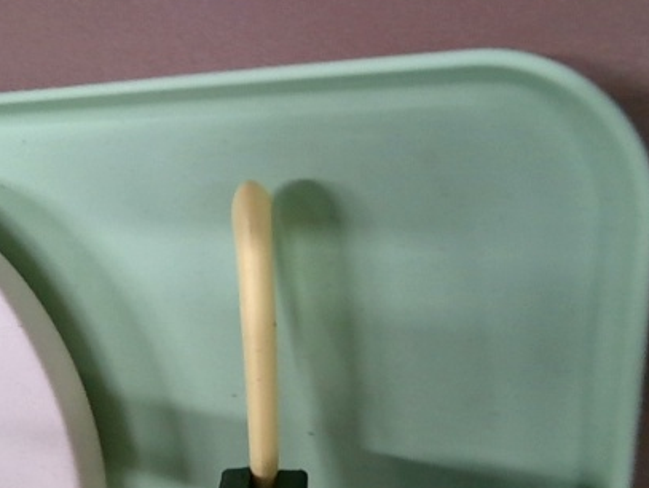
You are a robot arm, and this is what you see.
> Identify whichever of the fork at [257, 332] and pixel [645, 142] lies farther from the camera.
fork at [257, 332]
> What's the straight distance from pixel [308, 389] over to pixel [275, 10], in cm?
9.8
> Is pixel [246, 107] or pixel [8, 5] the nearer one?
pixel [246, 107]
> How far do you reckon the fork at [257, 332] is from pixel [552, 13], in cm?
9.3
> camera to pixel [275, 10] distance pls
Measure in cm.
15.6
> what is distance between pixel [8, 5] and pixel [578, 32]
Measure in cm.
17.2
